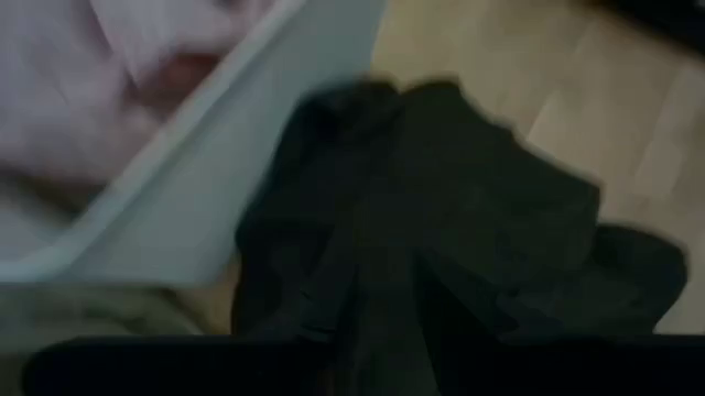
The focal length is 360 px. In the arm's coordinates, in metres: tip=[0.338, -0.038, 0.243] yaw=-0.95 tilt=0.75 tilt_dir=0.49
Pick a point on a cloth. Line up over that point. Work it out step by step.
Cloth: pixel (404, 185)
Going straight down, the gripper lands at: (335, 319)
Offset right in the image ≈ 0.043 m
Offset up in the image ≈ 0.090 m
Image right, in the arm's axes = (cos(yaw), sin(yaw)) = (cos(-0.95), sin(-0.95)) = (0.582, -0.813)
Image up, in the arm's axes = (-sin(yaw), cos(yaw)) = (0.813, 0.582)
Move = offset right * image right + offset up * image up = 0.043 * (0.582, -0.813) + 0.090 * (0.813, 0.582) = (0.098, 0.017) m
Goal = tip + move = (0.338, -0.038) + (0.098, 0.017) = (0.436, -0.021) m
Distance to move = sqrt(0.098^2 + 0.017^2) = 0.099 m
Lined up before moving (within 0.02 m)? 0.099 >= 0.02, so no
